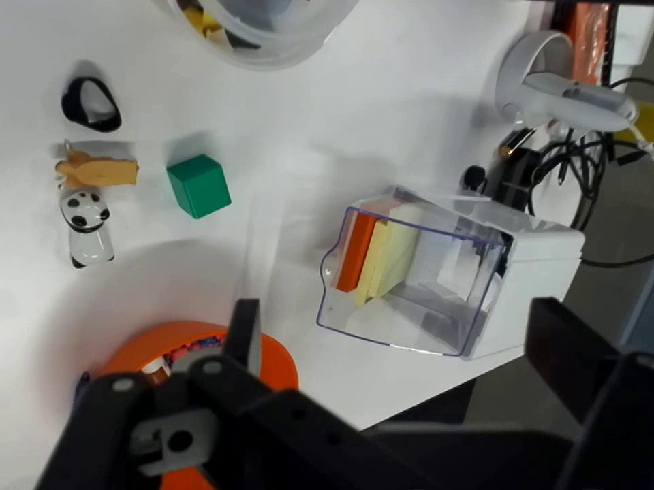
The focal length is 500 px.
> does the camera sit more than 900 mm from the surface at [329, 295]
nope
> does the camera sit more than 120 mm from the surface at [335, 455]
nope
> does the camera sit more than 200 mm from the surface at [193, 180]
yep
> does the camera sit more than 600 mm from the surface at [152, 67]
nope
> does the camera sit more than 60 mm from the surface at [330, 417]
yep
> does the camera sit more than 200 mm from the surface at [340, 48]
yep
